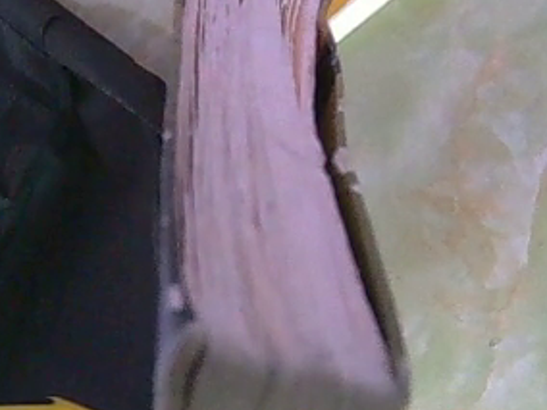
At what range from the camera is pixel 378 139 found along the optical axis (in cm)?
29.5

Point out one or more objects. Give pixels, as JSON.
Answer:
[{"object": "thick worn book", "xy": [260, 154]}]

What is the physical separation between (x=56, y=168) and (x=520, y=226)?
21.5cm

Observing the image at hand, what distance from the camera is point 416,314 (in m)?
0.280

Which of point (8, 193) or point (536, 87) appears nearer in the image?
point (536, 87)

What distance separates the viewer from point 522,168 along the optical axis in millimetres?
259

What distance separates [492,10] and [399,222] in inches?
3.30

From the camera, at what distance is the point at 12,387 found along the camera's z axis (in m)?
0.373

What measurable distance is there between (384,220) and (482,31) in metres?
0.078

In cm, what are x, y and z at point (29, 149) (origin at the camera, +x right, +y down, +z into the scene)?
(-12.1, -2.8, 36.5)

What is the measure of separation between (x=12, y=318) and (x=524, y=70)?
0.270 metres

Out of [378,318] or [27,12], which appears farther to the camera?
[27,12]

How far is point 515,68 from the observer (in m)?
0.263

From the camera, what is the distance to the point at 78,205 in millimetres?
367

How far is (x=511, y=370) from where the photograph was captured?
25.7 centimetres

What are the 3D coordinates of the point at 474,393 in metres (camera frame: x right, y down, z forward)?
(0.069, 0.065, 0.264)

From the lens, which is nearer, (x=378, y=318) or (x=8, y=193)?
(x=378, y=318)

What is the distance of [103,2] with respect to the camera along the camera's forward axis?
414 millimetres
